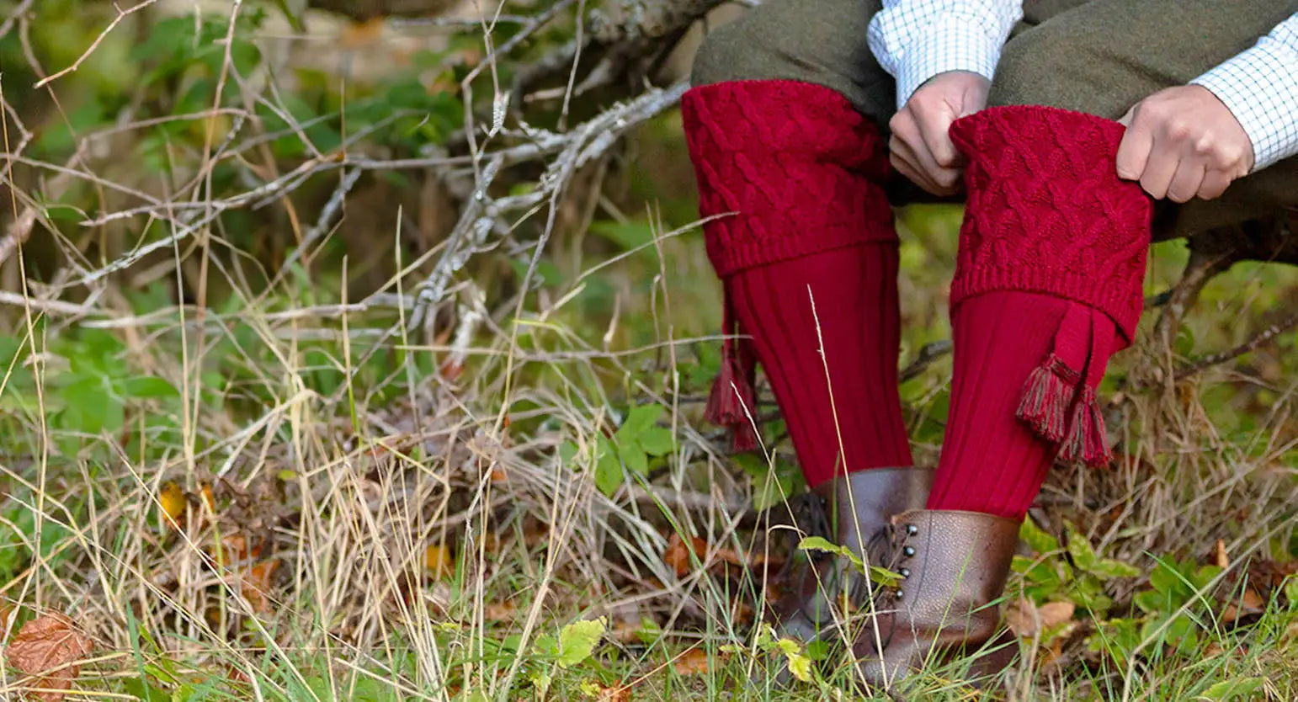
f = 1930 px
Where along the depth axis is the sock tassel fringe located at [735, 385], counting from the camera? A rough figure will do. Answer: Depth: 172 cm.
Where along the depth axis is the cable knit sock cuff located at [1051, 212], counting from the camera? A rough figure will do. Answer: Depth: 146 cm.
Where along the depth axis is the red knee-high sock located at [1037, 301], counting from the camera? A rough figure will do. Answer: Depth: 147 cm.
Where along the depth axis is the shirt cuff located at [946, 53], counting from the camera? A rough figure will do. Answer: Depth: 158 cm.
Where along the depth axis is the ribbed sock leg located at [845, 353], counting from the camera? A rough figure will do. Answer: Depth: 166 cm.
